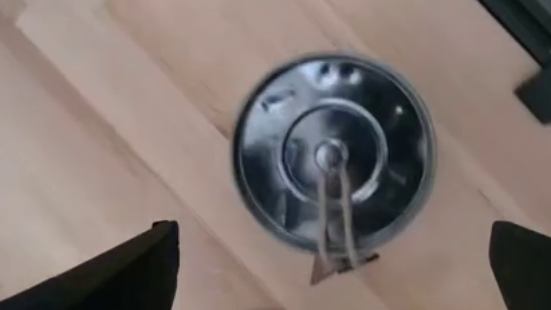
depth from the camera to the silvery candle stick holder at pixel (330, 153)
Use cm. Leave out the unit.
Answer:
16.3
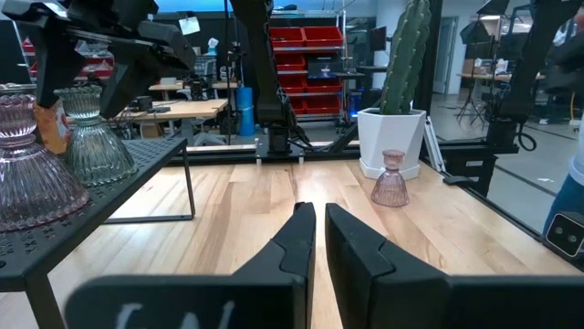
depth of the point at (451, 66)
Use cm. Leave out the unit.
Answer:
409.6
